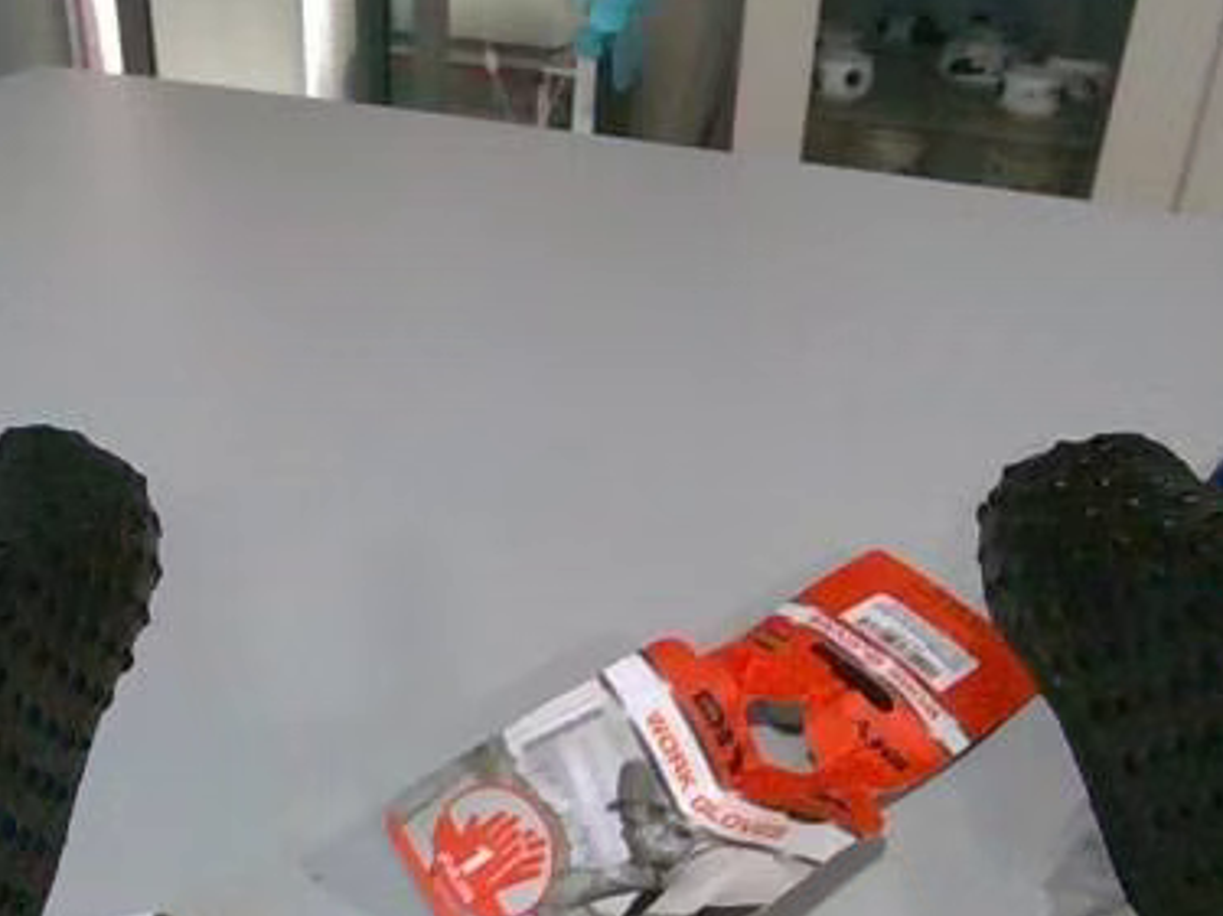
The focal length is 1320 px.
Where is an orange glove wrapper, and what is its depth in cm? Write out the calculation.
Location: (699, 777)
Edges: (643, 648), (788, 899)
Apparent size = sqrt((788 - 643)**2 + (899 - 648)**2) = 290 px
Actual size ~ 5.9 cm
Depth = focal length * actual size / apparent size = 1320 * 5.9 / 290 = 26.9 cm
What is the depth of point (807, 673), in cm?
28.4
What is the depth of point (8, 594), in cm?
7.7
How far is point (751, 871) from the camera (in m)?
0.24
